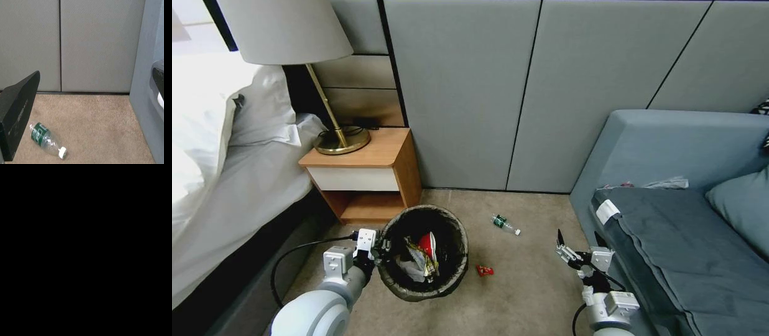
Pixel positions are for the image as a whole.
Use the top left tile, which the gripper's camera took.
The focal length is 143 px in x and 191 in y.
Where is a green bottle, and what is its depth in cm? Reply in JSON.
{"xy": [47, 140], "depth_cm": 55.4}
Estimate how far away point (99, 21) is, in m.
0.688
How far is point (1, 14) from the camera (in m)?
0.654
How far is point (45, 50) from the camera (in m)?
0.731
